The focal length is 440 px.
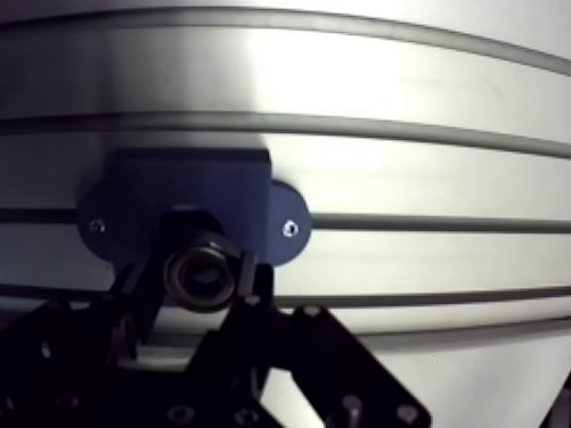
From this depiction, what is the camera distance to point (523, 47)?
0.648 ft

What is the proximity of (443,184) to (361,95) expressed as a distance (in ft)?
0.221

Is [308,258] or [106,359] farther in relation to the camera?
[308,258]

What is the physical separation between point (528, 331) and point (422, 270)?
10.8cm

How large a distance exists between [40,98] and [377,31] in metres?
0.168

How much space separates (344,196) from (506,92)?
0.106 m

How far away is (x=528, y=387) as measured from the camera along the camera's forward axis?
0.925ft

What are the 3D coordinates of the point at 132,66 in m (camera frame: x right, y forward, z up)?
(-0.071, 0.186, 0.069)

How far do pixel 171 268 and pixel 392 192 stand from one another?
11.8 cm

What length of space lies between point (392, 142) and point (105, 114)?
0.143 m

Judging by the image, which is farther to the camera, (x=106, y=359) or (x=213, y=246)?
(x=213, y=246)

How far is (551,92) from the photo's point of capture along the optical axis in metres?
0.208

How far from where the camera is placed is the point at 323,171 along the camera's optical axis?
0.215 m

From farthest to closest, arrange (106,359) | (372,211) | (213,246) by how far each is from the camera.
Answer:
(372,211)
(213,246)
(106,359)

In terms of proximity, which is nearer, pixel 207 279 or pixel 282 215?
pixel 207 279

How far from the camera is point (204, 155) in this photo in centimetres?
19.2

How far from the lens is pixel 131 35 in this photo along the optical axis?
181 mm

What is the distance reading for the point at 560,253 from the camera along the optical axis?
0.251 m

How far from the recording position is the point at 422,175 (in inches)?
8.69

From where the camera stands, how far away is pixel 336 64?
0.195 metres

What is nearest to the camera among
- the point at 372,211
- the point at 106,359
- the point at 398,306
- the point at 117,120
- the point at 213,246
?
the point at 106,359

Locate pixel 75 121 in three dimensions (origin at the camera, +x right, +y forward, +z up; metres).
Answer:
(-0.104, 0.197, 0.047)

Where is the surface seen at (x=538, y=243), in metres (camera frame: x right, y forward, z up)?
(0.162, 0.246, -0.018)
